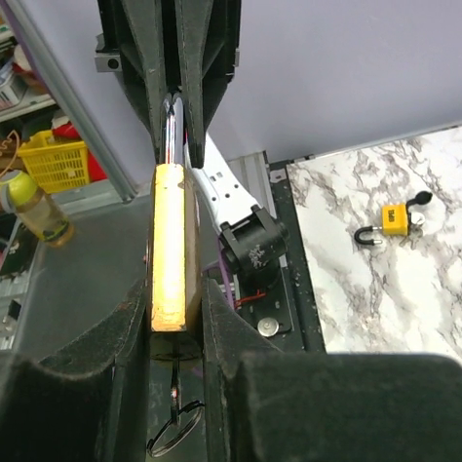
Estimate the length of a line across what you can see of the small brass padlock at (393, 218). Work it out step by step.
True size ≈ 4.9 cm
Endpoints: (388, 205), (400, 235)
Size in pixels = √((400 − 388)² + (235 − 205)²) = 32 px
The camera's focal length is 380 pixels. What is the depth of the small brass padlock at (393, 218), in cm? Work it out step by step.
Distance from the camera = focal length × true size / size in pixels = 380 × 4.9 / 32 = 58.2 cm
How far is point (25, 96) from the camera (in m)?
2.11
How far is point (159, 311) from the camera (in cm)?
9.7
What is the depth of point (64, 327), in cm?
67.1
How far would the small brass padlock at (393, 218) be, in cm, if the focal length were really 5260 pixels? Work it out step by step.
Distance from the camera = focal length × true size / size in pixels = 5260 × 4.9 / 32 = 805.4 cm
